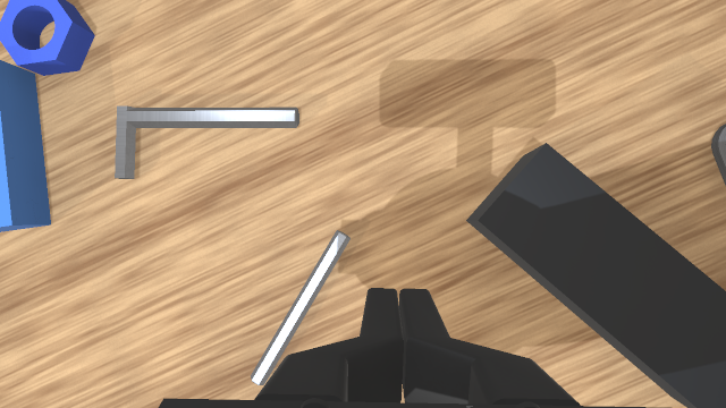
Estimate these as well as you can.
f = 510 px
> Estimate how far from the lens the hex key near column 190, row 120 is.
(A) 58.0cm
(B) 36.5cm
(C) 92.2cm
(D) 23.0cm
(D)
> Checking: how far is the hex key near column 190, row 120 from the block near column 611, row 274?
(A) 9.3cm
(B) 6.6cm
(C) 13.1cm
(D) 18.6cm
(D)
> Q: distance between the nut near column 28, row 31 and the surface at column 480, row 256?
(A) 23.4cm
(B) 3.6cm
(C) 6.7cm
(D) 12.5cm
(A)
> Calculate the distance from the surface at column 89, row 86 to the surface at column 379, row 48.
(A) 14.0cm
(B) 9.4cm
(A)
> What's the camera depth reading for the nut near column 28, row 31?
(A) 11.5cm
(B) 49.6cm
(C) 23.9cm
(D) 5.5cm
(C)
